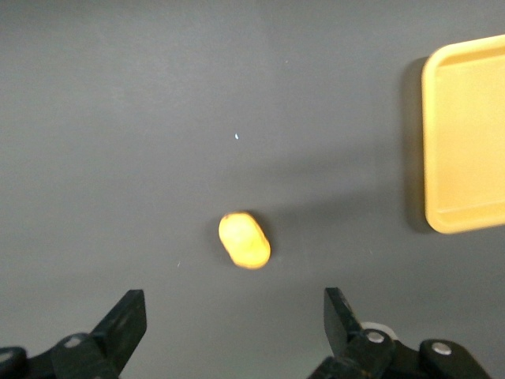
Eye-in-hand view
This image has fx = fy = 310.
The axial distance from the jaws to the tray @ (463, 74) is 26.6 centimetres.
I need to move sideways to line up with the tray @ (463, 74), and the move is 29.3 centimetres to the right.
From the wrist cam's viewpoint, getting the tool on the tray @ (463, 74) means going up.
